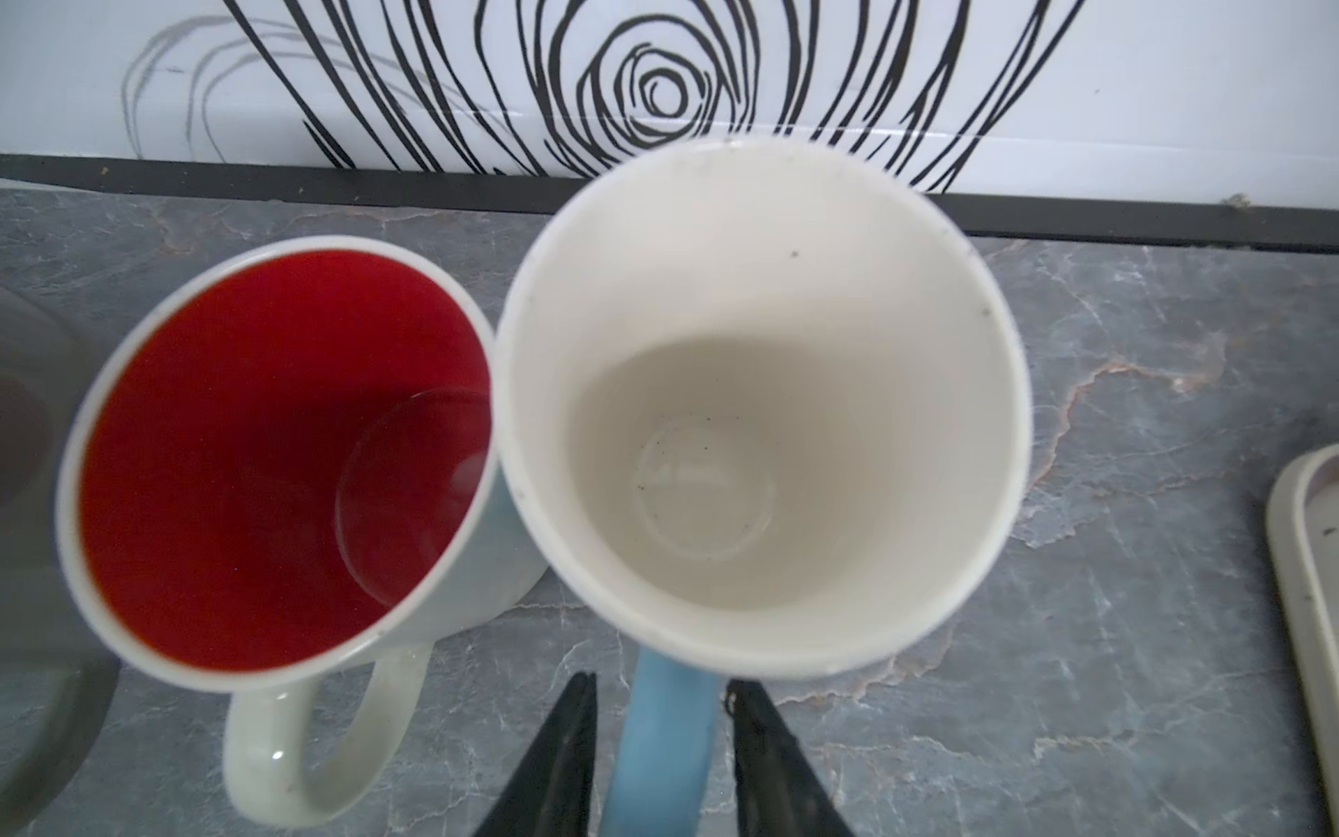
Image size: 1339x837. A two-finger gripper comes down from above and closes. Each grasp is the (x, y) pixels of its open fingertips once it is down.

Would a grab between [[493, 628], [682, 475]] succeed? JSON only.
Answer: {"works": true}

